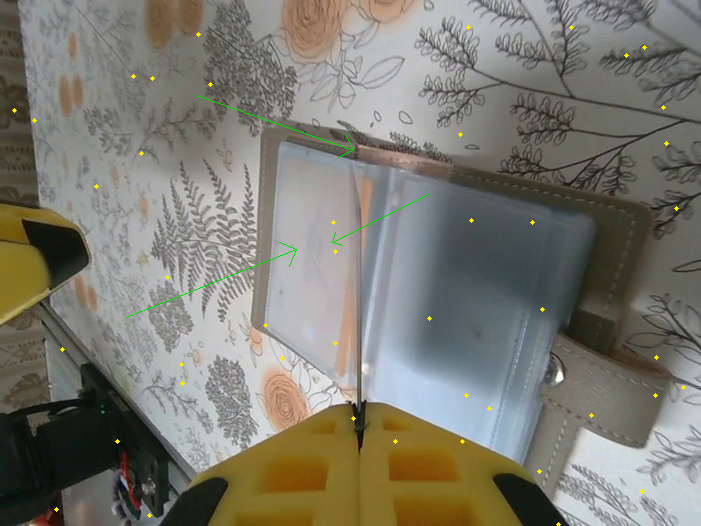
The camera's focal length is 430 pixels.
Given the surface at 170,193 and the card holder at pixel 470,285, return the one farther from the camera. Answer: the surface at 170,193
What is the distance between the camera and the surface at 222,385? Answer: The surface at 222,385 sits about 27.7 cm away.
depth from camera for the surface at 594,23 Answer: Depth: 11.2 cm.
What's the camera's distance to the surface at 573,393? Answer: 11.8 cm, roughly.
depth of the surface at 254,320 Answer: It's 22.7 cm away.
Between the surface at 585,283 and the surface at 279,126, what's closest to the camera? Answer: The surface at 585,283 is closer.
